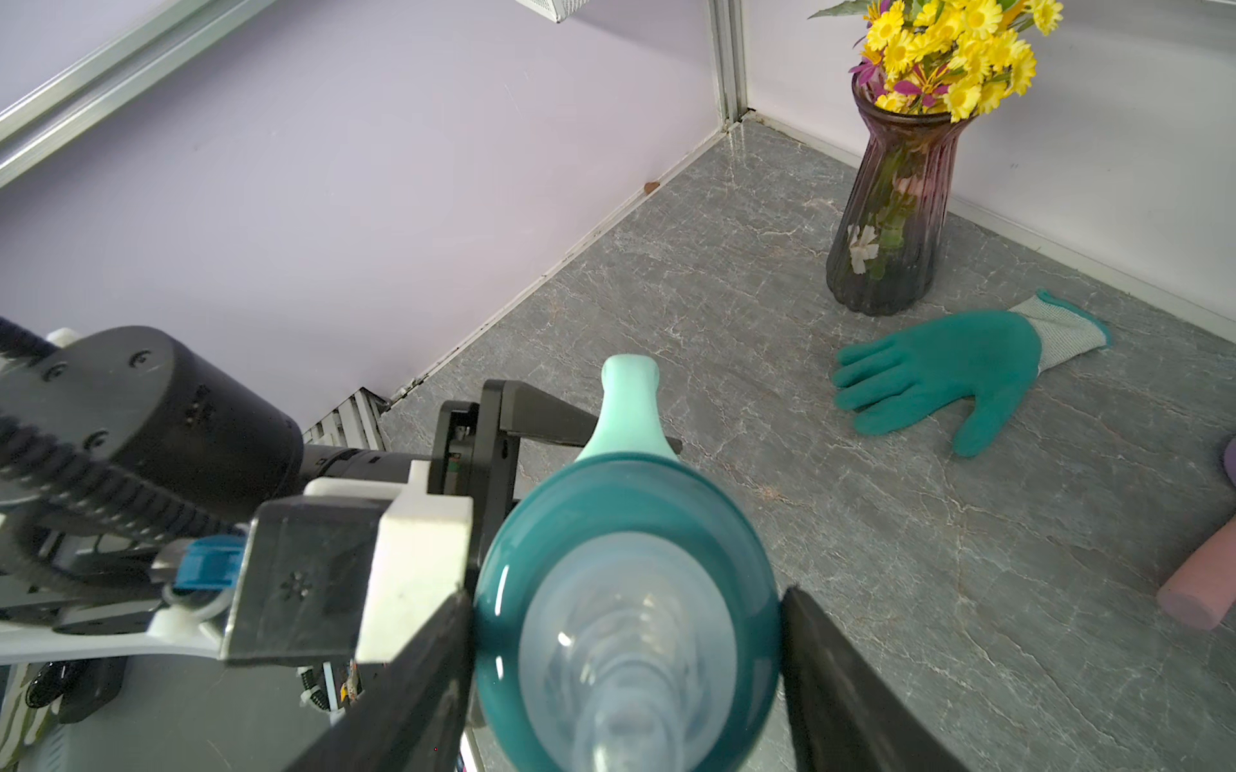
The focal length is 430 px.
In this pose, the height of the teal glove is 0.019 m.
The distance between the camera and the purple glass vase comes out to 0.399 m.
